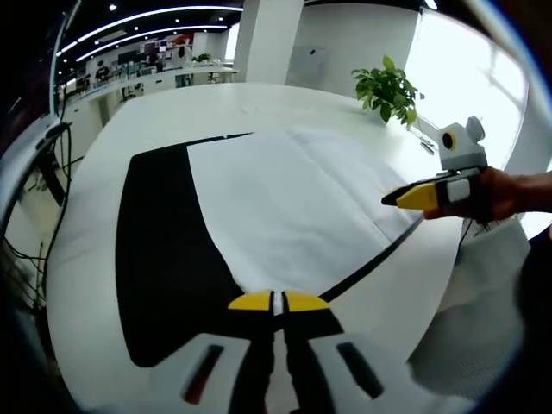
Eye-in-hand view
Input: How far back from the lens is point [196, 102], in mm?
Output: 493
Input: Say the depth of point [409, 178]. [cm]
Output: 35.8
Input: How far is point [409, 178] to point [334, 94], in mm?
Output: 1146
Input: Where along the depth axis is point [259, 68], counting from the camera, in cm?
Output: 216.5
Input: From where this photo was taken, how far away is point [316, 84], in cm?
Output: 263.4
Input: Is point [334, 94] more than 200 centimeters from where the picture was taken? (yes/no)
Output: no
